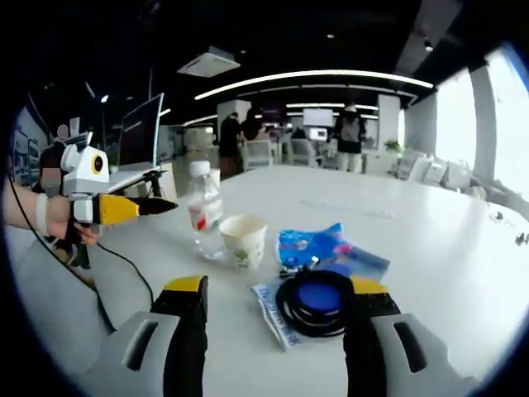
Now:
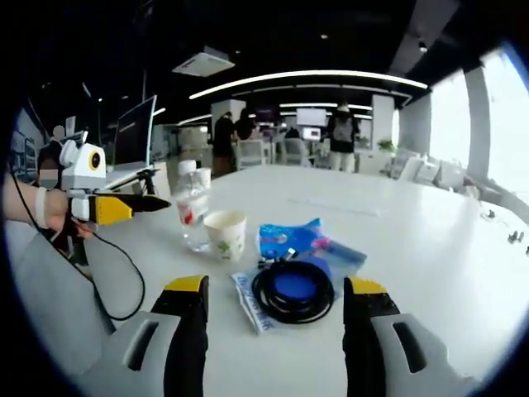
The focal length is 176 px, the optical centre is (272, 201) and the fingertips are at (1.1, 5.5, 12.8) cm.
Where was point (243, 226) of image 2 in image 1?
[263, 233]
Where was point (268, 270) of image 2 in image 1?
[291, 281]
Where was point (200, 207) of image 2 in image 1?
[214, 211]
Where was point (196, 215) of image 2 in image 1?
[210, 220]
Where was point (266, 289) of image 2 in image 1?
[290, 300]
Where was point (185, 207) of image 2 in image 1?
[198, 211]
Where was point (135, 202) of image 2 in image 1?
[141, 203]
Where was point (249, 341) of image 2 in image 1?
[274, 356]
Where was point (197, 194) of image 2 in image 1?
[211, 198]
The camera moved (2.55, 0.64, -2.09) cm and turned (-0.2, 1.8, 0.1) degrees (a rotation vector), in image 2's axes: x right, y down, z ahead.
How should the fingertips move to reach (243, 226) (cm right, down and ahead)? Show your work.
Same point in image 1: (263, 233)
Lens distortion: small
Without the rotation = (263, 233) rotated by (0.2, -1.8, -0.1) degrees = (258, 232)
Parallax in x = 258 − 243 = 15 px
Pixels from centre = 258 − 272 = -14 px
Depth = (focal length × move right − pixels from centre × move ahead) ÷ parallax = (176 × 2.55 − (-14) × (-2.09)) ÷ 15 = (448.8 − 29.26) ÷ 15 = 419.54 ÷ 15 = 28.0 cm
Right of the camera = (x − centre x) × depth ÷ focal length = (243 − 272) × 28.0 ÷ 176 = -4.6 cm
Down from the camera = (y − centre y) × depth ÷ focal length = (226 − 201) × 28.0 ÷ 176 = 4.0 cm
From the fingertips = (right, down, depth) − fingertips = (-4.6, 4.0, 28.0) − (1.1, 5.5, 12.8) = (-5.7, -1.5, 15.2) cm
Is that point where the fingertips would close? no
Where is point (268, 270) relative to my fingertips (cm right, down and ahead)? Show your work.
Same point in image 1: (291, 281)
Lens distortion: too large to triangulate
Depth by eye ≈ 25.1 cm
Right of the camera ≈ -0.7 cm
Down from the camera ≈ 10.4 cm
From the fingertips = (right, down, depth) − fingertips = (-0.7, 10.4, 25.1) − (1.1, 5.5, 12.8) = (-1.8, 4.9, 12.3) cm
Is that point where the fingertips would close? no
